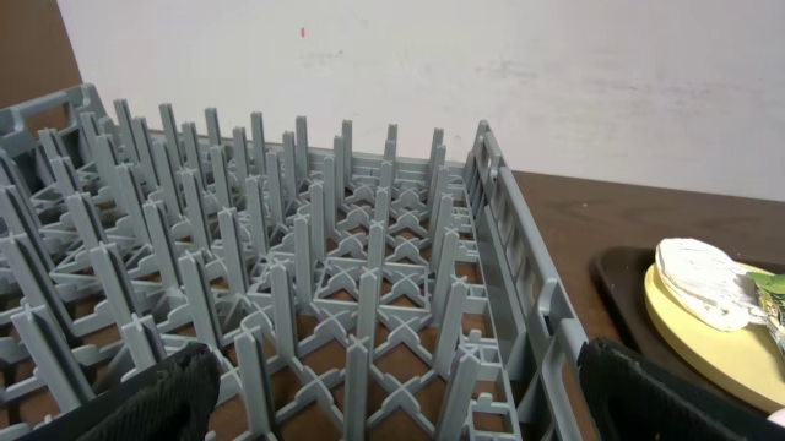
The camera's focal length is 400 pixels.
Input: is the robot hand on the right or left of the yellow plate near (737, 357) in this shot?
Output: Left
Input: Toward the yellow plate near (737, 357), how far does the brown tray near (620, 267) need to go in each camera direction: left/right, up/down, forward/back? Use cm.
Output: 4.0 cm right, then 6.0 cm down, then 9.6 cm back
